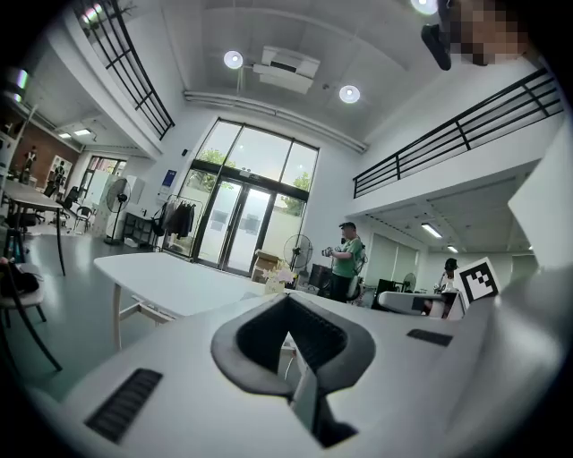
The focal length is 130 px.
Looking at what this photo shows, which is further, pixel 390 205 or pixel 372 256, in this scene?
pixel 372 256

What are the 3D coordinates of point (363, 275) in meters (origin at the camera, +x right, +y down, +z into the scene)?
(2.393, 1.451, 3.817)

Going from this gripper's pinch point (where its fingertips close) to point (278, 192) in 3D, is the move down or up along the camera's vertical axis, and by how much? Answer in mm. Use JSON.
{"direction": "up", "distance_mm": 1050}

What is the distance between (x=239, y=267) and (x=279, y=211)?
1795 millimetres

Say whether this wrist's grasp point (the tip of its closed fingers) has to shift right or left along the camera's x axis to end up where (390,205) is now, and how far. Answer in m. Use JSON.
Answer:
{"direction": "right", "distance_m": 2.145}

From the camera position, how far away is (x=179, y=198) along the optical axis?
2.811 m

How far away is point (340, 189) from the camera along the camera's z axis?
374.3 cm

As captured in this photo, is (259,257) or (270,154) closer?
(259,257)

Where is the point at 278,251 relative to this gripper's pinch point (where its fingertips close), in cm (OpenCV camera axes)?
(-21.8, 54.4, 339.8)

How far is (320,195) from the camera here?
359.1cm

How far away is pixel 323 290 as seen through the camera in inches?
102.37

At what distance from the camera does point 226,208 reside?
10.904 ft

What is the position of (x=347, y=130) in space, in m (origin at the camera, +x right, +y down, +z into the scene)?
(1.966, -3.205, 3.586)

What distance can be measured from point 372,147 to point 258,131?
3573 mm

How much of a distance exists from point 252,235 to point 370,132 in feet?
14.946

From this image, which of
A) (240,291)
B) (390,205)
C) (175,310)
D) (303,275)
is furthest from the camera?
(303,275)

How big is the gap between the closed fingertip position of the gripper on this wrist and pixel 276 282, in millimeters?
676

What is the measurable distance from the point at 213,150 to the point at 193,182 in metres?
1.121

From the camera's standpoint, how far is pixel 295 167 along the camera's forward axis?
3.842 m

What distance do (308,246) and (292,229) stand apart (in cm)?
65.0

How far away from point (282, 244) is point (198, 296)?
307.5cm

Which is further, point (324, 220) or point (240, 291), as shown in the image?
point (324, 220)

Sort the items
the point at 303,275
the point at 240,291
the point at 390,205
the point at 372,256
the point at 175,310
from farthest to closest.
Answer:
the point at 372,256 → the point at 303,275 → the point at 390,205 → the point at 240,291 → the point at 175,310

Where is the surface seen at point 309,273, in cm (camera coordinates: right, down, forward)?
(54.8, 108.4, 319.7)

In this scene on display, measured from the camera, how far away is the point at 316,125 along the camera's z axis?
3.437 meters

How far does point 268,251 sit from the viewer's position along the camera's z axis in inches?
125.29

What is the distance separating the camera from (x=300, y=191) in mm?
3731
